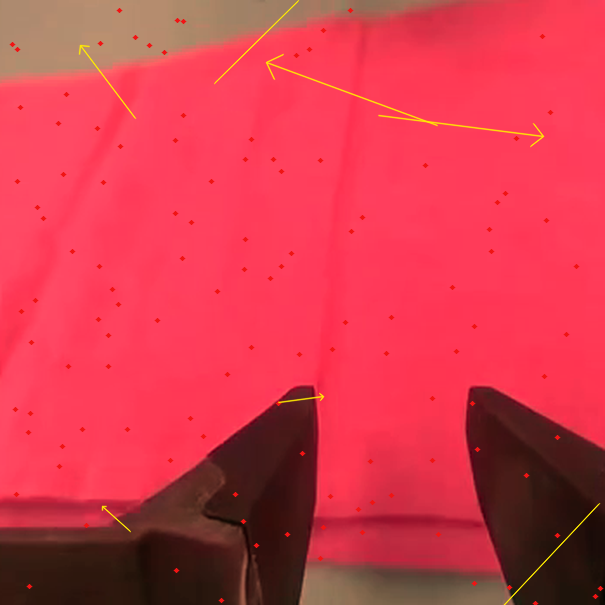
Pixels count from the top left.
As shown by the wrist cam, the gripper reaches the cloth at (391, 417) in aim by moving down.
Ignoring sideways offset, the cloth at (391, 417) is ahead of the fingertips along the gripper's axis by 36 millimetres.
